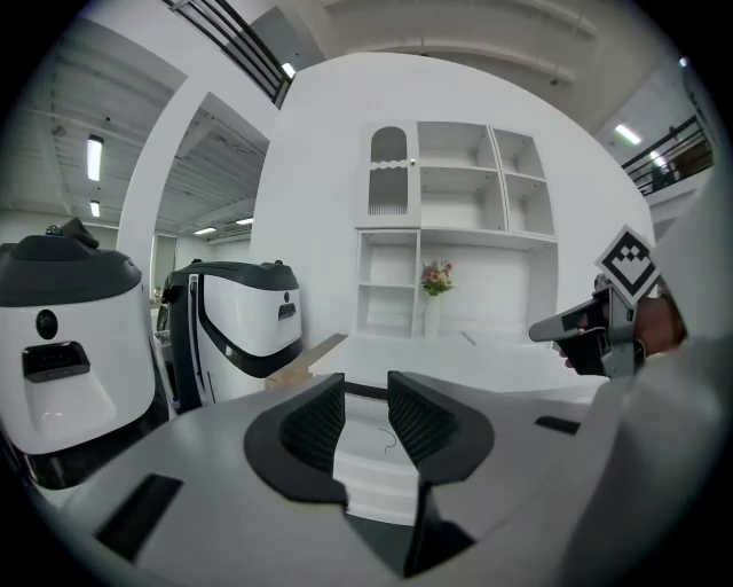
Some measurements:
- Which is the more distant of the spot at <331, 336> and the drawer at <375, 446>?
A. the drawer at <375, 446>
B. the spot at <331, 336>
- B
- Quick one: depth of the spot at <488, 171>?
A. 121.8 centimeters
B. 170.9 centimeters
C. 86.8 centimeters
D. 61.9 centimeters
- D
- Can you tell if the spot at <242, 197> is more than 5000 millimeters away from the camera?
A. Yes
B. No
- B
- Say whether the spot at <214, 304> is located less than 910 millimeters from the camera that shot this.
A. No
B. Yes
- B
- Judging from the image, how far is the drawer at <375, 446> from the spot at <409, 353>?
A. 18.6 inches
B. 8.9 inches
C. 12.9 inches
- C
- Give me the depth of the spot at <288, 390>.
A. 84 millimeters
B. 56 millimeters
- A
